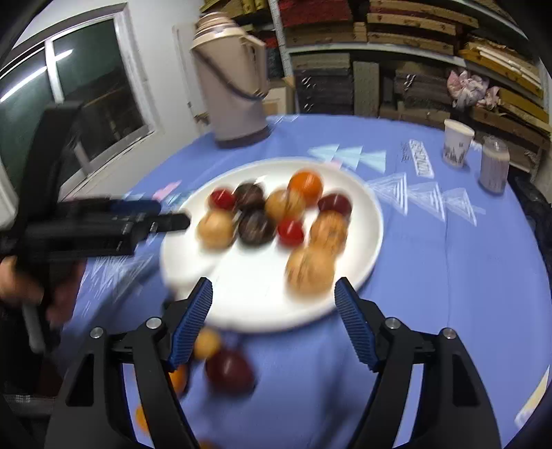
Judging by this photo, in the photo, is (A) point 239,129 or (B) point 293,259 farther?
(A) point 239,129

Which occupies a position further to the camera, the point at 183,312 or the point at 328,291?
the point at 328,291

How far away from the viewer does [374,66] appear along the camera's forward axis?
883mm

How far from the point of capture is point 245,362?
0.129 meters

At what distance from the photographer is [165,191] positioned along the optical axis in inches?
16.26

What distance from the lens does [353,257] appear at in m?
0.196

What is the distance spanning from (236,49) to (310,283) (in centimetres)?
50.6

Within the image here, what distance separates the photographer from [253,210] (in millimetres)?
251

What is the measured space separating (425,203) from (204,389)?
1.142 feet

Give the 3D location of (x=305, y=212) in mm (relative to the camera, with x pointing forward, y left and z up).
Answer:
(267, -41, 19)

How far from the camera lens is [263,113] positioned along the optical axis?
502 millimetres

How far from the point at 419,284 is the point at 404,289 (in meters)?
0.020

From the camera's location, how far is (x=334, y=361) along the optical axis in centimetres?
14.1

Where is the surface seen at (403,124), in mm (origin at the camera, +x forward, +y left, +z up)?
(485, -388, 306)

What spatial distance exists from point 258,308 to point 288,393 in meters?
0.083

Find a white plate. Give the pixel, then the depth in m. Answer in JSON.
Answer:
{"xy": [262, 311], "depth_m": 0.178}

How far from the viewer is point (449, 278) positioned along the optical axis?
16.2cm
